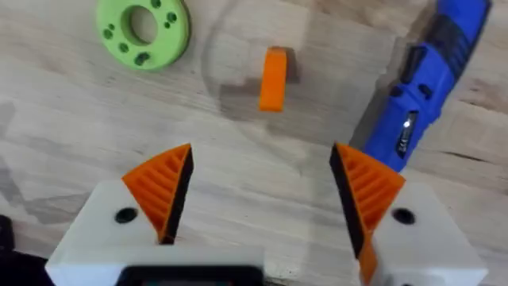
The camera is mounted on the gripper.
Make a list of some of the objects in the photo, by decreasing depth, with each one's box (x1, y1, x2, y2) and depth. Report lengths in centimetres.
- green ring disc: [96, 0, 190, 70]; 28.7 cm
- blue power tool: [363, 0, 491, 172]; 26.7 cm
- orange rectangular block: [260, 48, 287, 112]; 24.3 cm

